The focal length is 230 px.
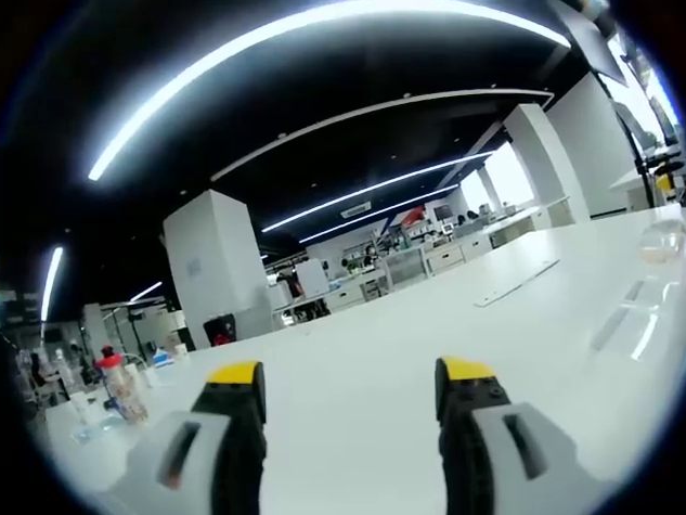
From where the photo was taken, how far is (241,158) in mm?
2485

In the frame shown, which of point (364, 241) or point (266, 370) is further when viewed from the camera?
point (364, 241)

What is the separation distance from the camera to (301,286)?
8.256 feet

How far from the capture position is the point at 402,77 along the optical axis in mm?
1955

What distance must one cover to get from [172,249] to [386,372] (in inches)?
139.14

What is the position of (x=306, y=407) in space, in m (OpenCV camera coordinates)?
(-0.059, 0.234, 0.299)

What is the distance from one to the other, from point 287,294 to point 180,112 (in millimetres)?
2381

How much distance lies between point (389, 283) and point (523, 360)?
6.870 feet

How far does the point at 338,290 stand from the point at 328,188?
248.1cm

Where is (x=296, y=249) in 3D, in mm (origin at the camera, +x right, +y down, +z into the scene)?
(-983, -160, 4759)

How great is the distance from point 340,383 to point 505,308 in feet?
1.118

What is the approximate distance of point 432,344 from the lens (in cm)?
37.0

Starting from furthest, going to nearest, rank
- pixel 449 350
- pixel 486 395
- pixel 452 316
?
pixel 452 316 > pixel 449 350 > pixel 486 395

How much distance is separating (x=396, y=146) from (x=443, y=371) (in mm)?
4049

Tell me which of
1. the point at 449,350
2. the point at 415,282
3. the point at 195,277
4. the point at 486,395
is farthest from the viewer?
the point at 195,277

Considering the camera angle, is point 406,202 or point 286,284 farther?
point 406,202

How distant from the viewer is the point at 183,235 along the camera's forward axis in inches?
105.76

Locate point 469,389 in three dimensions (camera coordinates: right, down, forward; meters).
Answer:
(0.049, 0.052, 0.069)

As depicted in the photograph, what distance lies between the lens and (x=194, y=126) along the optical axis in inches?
64.93

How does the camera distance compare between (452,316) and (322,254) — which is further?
(322,254)

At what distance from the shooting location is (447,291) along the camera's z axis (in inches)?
27.08

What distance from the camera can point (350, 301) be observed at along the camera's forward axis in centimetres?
240.3

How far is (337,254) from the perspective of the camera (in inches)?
183.98
